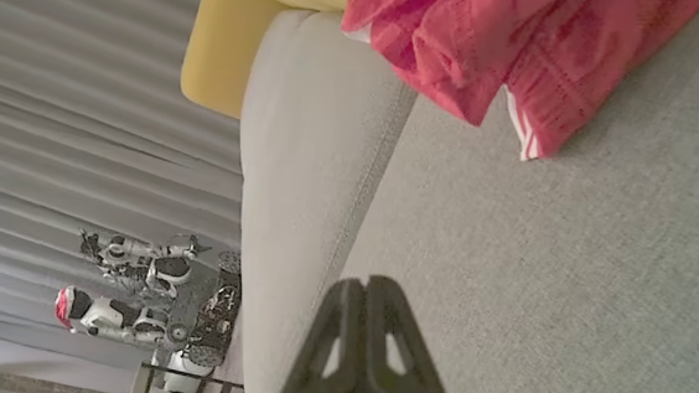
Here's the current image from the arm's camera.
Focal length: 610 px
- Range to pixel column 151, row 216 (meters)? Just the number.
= 3.95
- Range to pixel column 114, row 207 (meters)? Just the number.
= 3.89
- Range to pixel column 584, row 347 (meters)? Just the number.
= 0.19
